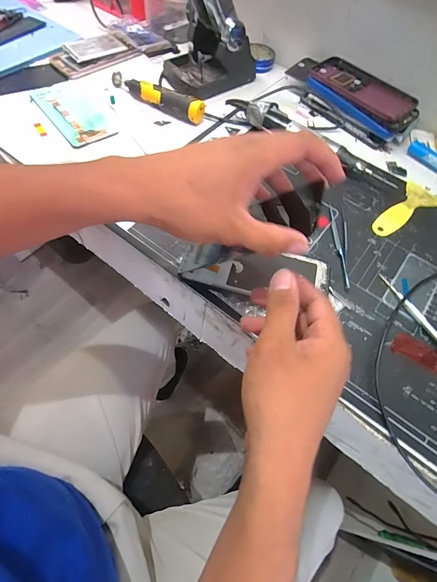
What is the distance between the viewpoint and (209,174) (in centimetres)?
22.1

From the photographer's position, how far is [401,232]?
43.0 centimetres

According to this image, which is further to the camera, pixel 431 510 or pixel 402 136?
pixel 402 136

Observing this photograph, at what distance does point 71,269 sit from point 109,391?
934 mm

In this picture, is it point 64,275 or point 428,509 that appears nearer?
point 428,509

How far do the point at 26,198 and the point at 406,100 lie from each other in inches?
22.46

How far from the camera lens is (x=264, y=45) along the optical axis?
60.4 cm

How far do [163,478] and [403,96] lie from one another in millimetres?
721

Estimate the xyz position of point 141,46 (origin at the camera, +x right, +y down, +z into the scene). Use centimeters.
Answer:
(-14.0, -44.4, 59.5)

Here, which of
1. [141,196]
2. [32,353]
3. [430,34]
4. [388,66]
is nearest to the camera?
[141,196]

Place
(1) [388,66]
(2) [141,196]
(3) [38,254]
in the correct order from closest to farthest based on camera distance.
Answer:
(2) [141,196] < (1) [388,66] < (3) [38,254]

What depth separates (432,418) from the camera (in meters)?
0.312

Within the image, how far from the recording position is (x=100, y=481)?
1.279 feet

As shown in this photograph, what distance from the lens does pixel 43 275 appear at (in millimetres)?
1257

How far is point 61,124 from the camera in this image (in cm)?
50.7

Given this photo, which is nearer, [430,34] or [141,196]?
[141,196]

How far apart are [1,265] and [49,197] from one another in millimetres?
1230

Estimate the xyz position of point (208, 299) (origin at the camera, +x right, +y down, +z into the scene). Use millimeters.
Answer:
(-11, 9, 356)

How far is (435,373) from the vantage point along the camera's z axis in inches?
13.20

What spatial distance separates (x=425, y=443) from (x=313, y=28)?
2.110 feet

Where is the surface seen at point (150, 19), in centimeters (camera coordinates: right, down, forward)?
(-13.5, -53.6, 64.7)

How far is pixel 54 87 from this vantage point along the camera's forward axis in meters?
0.520

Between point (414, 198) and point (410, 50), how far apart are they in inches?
9.22
